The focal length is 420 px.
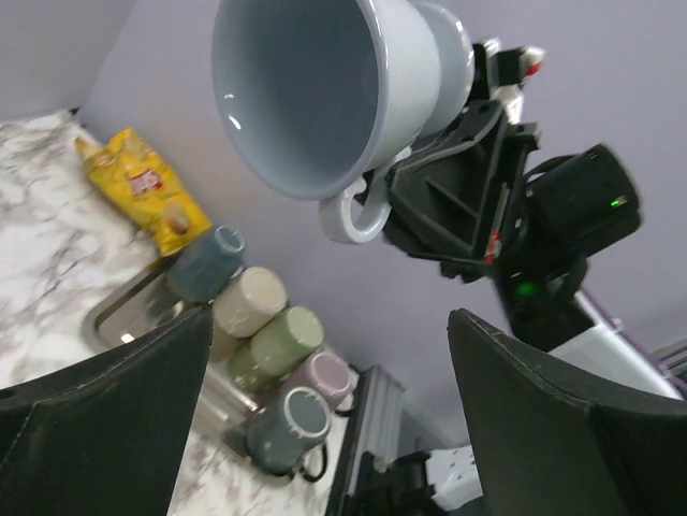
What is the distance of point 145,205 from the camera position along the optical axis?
0.642 metres

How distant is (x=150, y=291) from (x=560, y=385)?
62.1 centimetres

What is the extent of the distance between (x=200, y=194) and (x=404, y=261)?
398 millimetres

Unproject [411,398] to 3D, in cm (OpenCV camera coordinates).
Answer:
(14.3, 29.5, 91.6)

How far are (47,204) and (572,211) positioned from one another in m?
0.640

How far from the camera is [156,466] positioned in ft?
0.350

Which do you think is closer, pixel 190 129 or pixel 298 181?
pixel 298 181

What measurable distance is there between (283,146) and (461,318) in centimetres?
10.9

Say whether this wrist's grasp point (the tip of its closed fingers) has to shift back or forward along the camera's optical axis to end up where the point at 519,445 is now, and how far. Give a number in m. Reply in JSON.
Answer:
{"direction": "back", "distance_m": 0.060}

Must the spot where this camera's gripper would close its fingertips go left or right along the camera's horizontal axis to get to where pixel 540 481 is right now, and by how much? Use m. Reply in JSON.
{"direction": "right", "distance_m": 0.043}

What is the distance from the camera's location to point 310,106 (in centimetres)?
19.3

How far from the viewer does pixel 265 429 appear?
21.90 inches

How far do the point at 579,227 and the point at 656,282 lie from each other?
1.697 feet

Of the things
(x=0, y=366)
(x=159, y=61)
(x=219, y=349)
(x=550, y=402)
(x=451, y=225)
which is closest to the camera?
(x=550, y=402)

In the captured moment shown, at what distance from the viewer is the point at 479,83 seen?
279 mm

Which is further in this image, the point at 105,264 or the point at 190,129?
the point at 190,129

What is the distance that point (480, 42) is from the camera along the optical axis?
0.270 metres

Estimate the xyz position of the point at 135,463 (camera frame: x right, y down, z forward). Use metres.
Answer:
(-0.049, 0.046, 0.096)

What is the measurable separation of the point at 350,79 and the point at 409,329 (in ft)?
2.274

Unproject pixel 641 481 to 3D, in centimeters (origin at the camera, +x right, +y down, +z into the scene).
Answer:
(4.0, 3.0, 5.7)

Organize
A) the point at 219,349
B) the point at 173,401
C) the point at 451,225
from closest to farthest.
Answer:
1. the point at 173,401
2. the point at 451,225
3. the point at 219,349

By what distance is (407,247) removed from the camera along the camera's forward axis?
0.812ft

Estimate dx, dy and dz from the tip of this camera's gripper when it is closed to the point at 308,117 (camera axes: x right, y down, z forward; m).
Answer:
(-0.011, -0.085, 0.044)

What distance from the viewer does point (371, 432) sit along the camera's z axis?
767 mm

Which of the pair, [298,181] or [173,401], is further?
[298,181]

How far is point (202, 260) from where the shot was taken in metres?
0.622

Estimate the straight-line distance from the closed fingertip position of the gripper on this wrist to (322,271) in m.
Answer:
0.661
